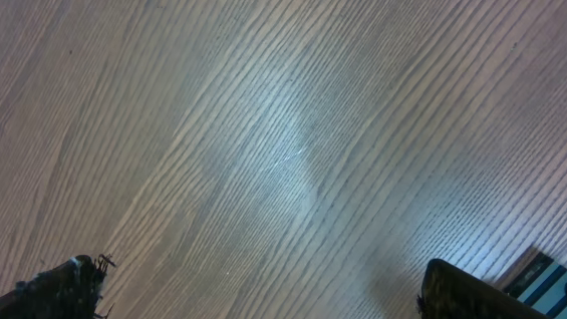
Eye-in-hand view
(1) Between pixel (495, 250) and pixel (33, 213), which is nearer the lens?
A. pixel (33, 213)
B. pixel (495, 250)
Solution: B.
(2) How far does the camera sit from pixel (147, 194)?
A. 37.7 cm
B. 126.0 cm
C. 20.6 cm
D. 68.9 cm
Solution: A.
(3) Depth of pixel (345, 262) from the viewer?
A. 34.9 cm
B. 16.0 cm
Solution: A.
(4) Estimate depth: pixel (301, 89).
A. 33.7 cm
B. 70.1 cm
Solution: A.
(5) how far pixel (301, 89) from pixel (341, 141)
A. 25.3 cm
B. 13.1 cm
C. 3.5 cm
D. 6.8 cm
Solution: D.
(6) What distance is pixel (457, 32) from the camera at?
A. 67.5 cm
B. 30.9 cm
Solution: B.
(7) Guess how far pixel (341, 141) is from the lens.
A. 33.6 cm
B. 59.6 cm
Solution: A.
